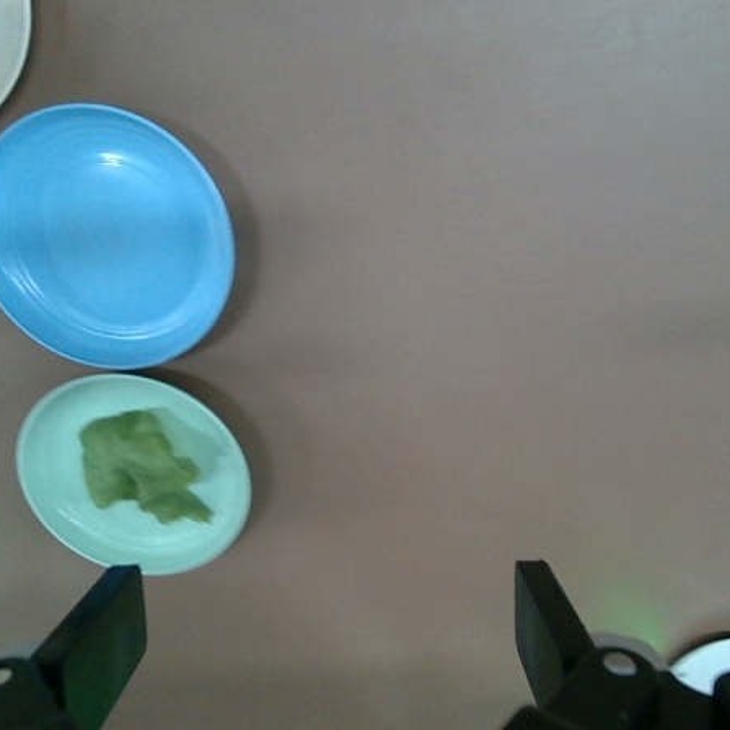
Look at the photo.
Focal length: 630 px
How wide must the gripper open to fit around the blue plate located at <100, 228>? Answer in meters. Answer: Around 0.200 meters.
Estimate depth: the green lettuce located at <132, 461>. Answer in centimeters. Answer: Around 51.7 centimeters.
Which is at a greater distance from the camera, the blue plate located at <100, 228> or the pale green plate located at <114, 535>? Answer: The pale green plate.
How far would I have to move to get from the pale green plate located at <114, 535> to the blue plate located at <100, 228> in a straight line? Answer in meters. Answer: Around 0.277 meters.
